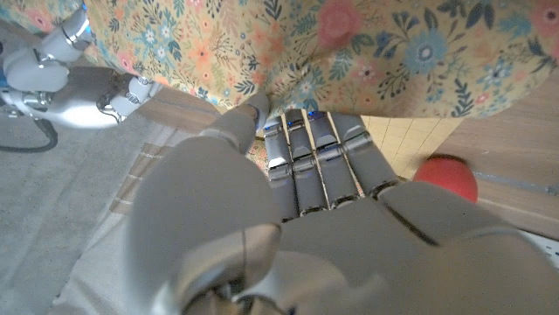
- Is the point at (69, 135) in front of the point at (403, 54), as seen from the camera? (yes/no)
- no
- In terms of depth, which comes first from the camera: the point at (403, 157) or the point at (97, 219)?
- Of the two, the point at (403, 157) and the point at (97, 219), the one nearest the camera is the point at (403, 157).
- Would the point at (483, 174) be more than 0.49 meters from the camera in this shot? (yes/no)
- no
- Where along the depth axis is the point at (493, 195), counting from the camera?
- From the viewpoint of this photo, the point at (493, 195) is 0.278 meters away.
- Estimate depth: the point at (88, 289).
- Looking through the camera, the point at (88, 289) is about 0.763 meters away.
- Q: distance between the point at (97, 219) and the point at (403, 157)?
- The straight-line distance between the point at (97, 219) and the point at (403, 157) is 1.114 meters.
